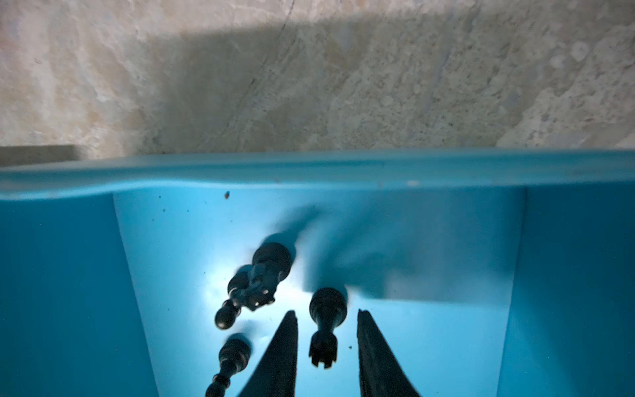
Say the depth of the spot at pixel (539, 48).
Its depth is about 8.2 cm.
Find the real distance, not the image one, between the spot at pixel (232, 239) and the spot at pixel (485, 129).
Roughly 11.7 cm.
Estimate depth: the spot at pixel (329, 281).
Close to 10.5 cm.
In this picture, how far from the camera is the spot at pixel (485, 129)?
Roughly 8.9 cm.
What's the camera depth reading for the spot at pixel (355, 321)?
It's roughly 10.9 cm from the lens.
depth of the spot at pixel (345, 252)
It's 10.1 cm away.
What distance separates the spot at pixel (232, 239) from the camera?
10.5 cm, roughly.
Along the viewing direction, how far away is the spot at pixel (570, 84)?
Maybe 8.3 cm.
